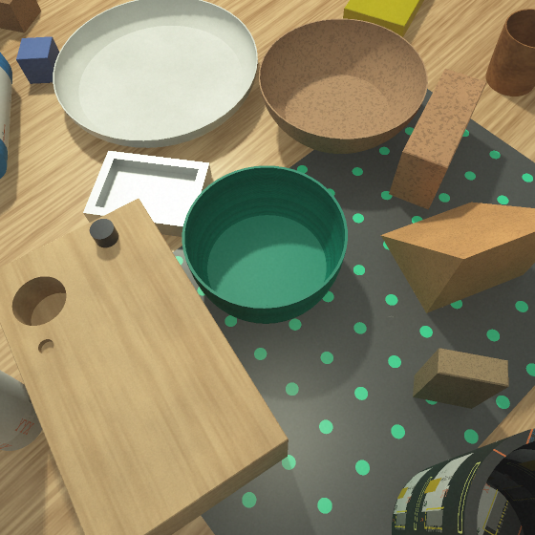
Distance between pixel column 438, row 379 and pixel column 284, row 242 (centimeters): 15.5
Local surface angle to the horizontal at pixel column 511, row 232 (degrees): 50
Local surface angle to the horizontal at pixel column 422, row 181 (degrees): 90
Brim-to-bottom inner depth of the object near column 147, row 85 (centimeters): 2.1
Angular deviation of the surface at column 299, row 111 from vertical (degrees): 90
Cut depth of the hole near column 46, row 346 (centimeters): 0.4
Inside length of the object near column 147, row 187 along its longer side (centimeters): 7.2
